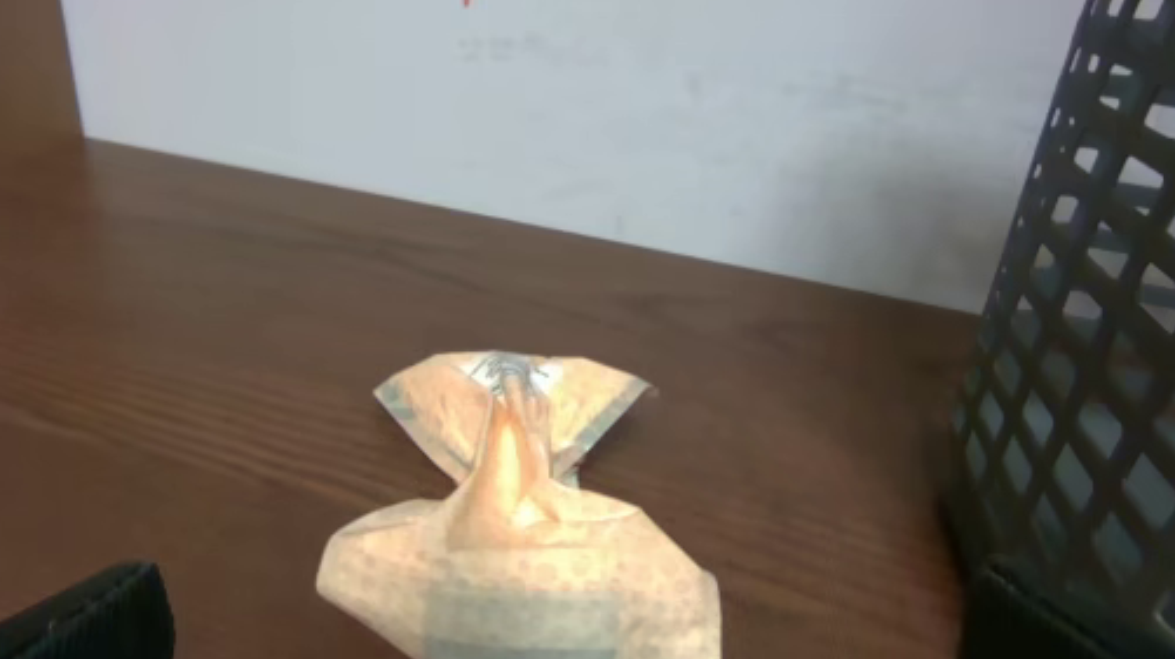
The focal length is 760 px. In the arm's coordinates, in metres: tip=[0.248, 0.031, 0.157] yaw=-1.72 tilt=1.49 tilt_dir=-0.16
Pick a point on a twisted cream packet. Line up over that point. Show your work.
Twisted cream packet: pixel (521, 582)
Spot straight below the gripper: below the picture
Gap right in the picture ≈ 0.013 m
Gap up in the picture ≈ 0.118 m
Picture right, in the arm's axes = (cos(yaw), sin(yaw)) = (cos(-1.72), sin(-1.72)) = (-0.149, -0.989)
Picture up, in the arm's axes = (-sin(yaw), cos(yaw)) = (0.989, -0.149)
Move = gap right × picture right + gap up × picture up = 0.013 × (-0.149, -0.989) + 0.118 × (0.989, -0.149) = (0.115, -0.030) m
Target = tip + move = (0.248, 0.031) + (0.115, -0.030) = (0.363, 0.001) m
Distance to move = √(0.115² + (-0.030)²) = 0.119 m
Lined up before the move (within 0.02 m)? 0.119 ≥ 0.02, so no
